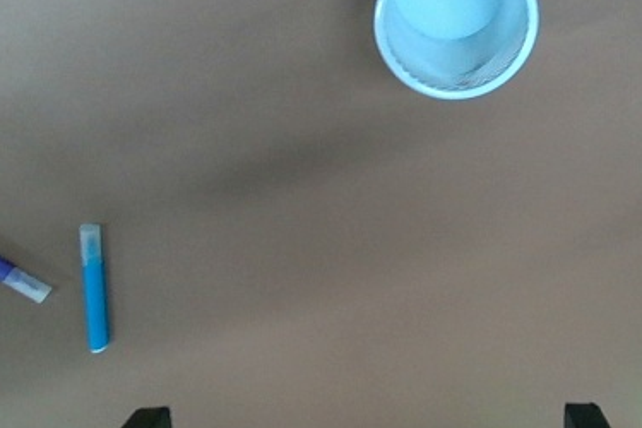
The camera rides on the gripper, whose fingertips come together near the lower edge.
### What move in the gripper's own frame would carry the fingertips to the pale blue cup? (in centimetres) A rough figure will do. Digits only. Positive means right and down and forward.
(+4, -14, +30)

